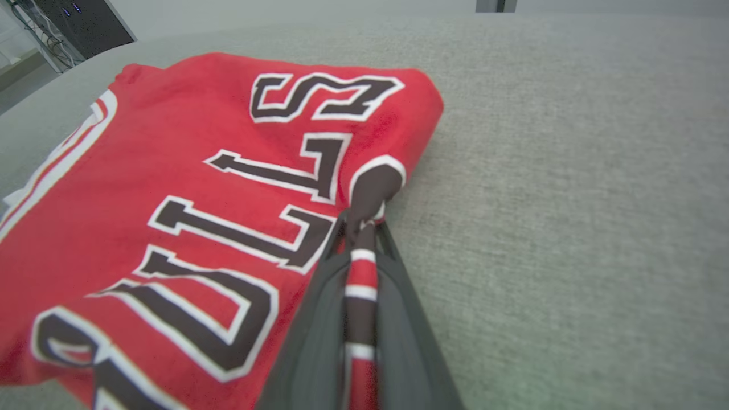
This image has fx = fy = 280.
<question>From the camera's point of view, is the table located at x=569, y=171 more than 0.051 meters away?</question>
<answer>Yes.</answer>
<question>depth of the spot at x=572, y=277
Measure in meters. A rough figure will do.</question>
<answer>0.08 meters.</answer>
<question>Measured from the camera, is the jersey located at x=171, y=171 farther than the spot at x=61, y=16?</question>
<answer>No.</answer>
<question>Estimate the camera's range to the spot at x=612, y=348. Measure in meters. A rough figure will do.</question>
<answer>0.07 meters.</answer>
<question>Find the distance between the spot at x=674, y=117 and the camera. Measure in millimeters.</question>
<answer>117 millimeters.</answer>
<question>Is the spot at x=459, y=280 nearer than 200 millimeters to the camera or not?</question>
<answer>Yes.</answer>
